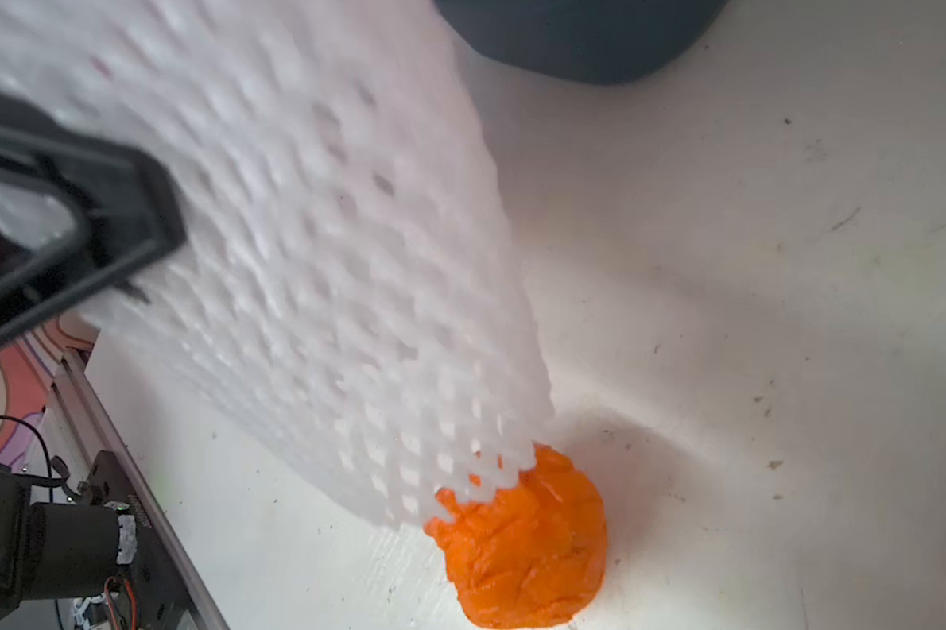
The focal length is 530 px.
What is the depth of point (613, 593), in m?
0.194
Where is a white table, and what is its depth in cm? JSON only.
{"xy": [781, 287], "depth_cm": 18.1}
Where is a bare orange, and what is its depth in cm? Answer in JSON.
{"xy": [521, 550], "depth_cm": 15.5}
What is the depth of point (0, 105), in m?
0.078
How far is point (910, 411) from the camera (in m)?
0.154
